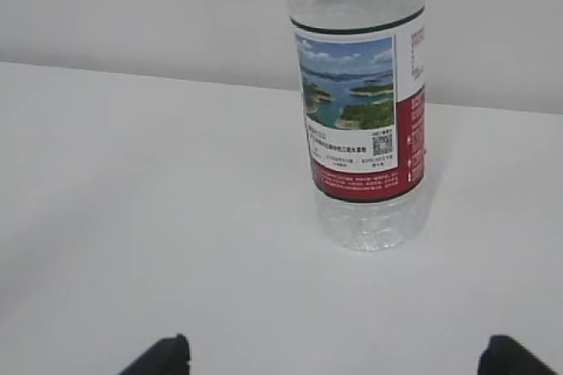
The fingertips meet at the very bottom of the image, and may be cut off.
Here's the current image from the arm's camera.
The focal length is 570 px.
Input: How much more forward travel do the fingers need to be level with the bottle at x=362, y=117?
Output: 16.7 centimeters
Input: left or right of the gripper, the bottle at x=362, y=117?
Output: right
